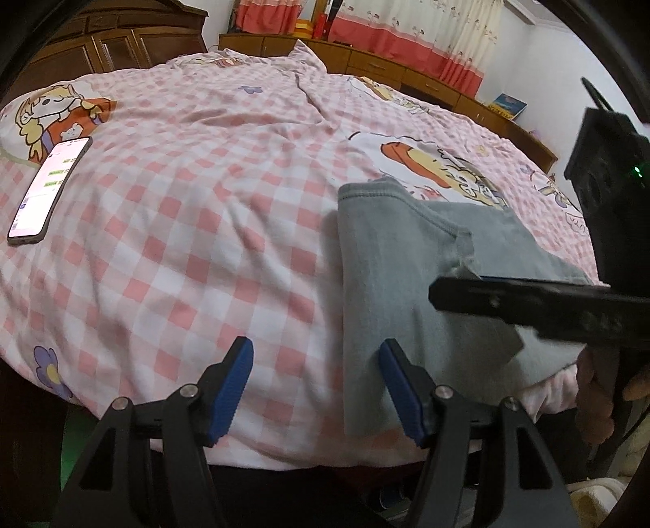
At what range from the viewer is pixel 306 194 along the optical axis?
0.190 m

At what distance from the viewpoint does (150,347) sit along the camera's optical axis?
0.122m

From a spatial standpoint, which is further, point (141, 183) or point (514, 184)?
point (514, 184)

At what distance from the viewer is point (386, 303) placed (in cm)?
13.4

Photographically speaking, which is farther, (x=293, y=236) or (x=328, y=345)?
(x=293, y=236)

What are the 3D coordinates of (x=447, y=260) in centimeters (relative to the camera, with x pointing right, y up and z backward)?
(9.6, 1.2, -16.2)

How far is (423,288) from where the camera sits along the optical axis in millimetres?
145

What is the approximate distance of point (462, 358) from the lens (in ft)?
0.432

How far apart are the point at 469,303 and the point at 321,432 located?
11.3 cm

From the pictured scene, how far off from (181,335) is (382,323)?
11.8 cm

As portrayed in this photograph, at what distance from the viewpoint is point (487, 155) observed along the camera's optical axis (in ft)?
1.853

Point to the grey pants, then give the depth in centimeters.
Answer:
(427, 260), 15.4 centimeters

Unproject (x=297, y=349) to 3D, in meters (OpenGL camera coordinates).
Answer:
(-0.010, -0.042, -0.143)

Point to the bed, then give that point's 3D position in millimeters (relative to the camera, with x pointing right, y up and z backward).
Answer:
[203,228], at (-78, 35, -159)

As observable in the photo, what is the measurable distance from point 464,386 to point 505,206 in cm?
41.3

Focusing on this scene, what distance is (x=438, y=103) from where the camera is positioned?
1.734m

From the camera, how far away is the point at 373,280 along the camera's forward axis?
0.137 m

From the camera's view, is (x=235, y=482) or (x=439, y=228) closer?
(x=235, y=482)
